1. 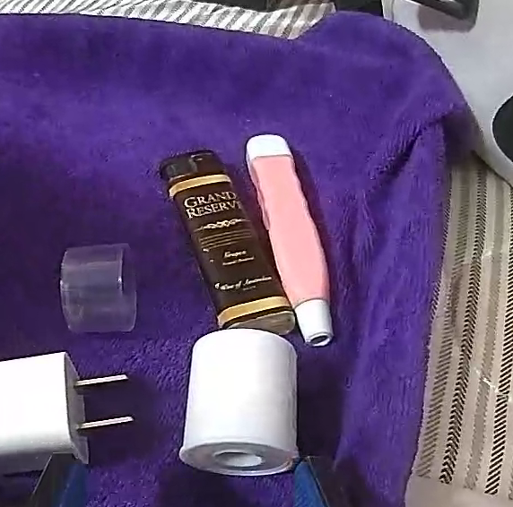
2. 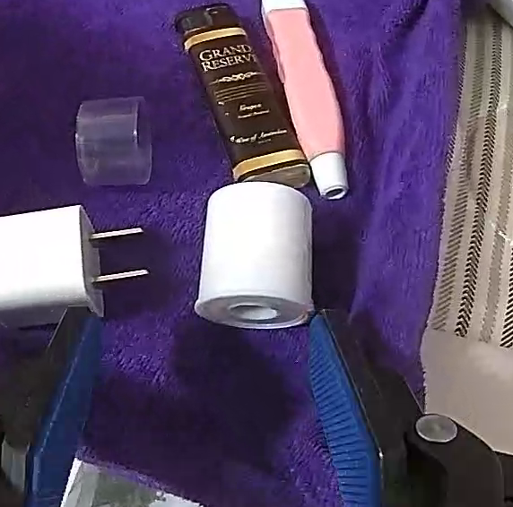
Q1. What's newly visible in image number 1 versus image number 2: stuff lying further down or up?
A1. up

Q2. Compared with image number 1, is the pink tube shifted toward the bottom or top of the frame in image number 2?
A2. top

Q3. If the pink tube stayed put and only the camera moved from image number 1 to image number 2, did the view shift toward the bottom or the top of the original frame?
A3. the bottom

